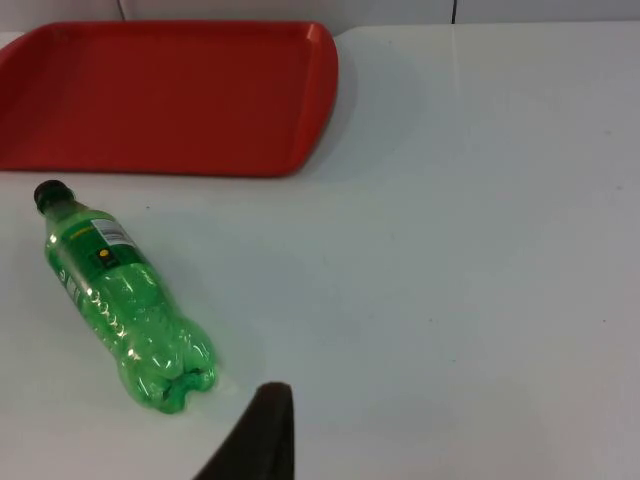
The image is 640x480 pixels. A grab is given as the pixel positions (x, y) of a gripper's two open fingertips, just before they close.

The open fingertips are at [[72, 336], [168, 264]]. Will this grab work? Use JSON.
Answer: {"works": true}

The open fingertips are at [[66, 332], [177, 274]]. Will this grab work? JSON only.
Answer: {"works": true}

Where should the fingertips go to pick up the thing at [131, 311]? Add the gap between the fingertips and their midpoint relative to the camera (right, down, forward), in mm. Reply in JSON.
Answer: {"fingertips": [[56, 304], [155, 251]], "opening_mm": 81, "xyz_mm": [-162, 15, 469]}

